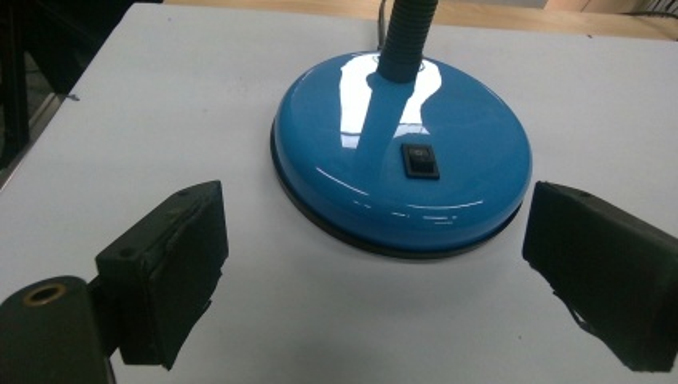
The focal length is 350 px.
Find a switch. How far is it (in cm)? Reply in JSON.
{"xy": [418, 152], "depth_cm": 16.5}
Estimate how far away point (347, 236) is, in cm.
15.8
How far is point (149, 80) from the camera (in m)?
0.22
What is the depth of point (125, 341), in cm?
6.4
